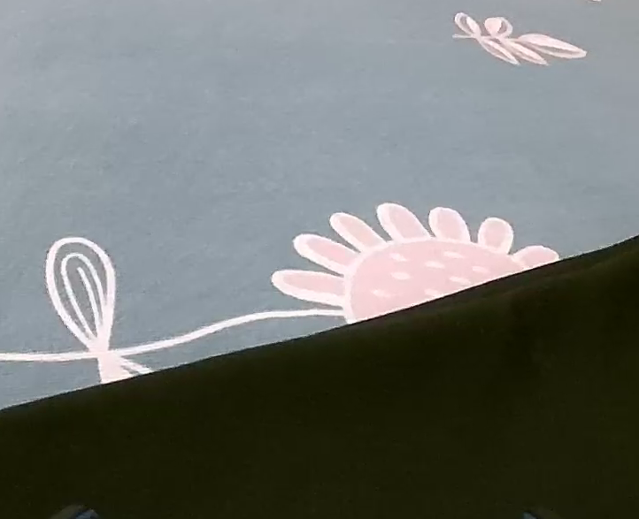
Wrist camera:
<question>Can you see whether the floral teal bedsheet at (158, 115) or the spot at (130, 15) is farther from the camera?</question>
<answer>the spot at (130, 15)</answer>
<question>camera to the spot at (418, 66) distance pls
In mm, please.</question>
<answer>426 mm</answer>
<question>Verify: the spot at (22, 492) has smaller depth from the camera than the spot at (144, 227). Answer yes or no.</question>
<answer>yes</answer>
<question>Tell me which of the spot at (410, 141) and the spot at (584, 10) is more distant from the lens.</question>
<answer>the spot at (584, 10)</answer>
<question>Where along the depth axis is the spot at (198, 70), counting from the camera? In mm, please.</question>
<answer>375 mm</answer>
